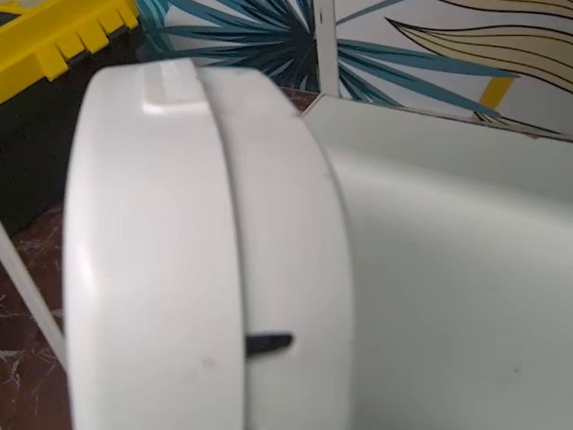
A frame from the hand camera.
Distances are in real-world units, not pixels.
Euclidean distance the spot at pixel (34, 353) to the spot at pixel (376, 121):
12 inches
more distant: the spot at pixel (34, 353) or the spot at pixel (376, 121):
The spot at pixel (34, 353)
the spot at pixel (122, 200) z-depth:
3 inches
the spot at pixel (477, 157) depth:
10 inches
